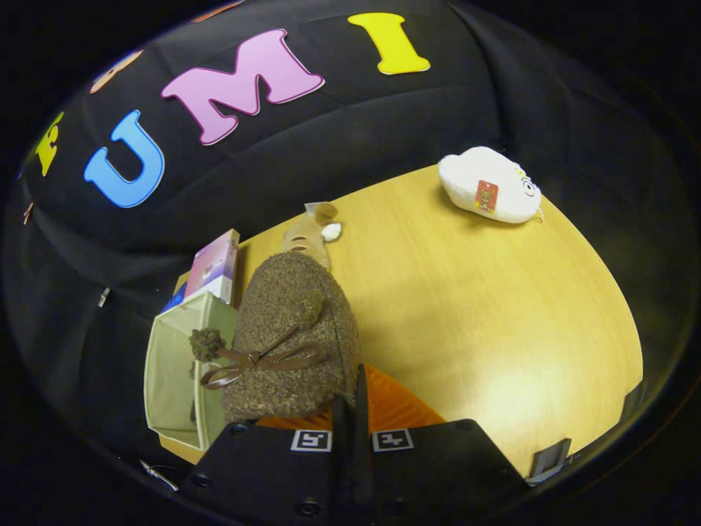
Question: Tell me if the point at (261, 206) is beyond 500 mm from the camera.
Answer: Yes

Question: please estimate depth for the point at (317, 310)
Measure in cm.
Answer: 13.1 cm

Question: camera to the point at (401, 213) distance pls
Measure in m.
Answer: 0.488 m

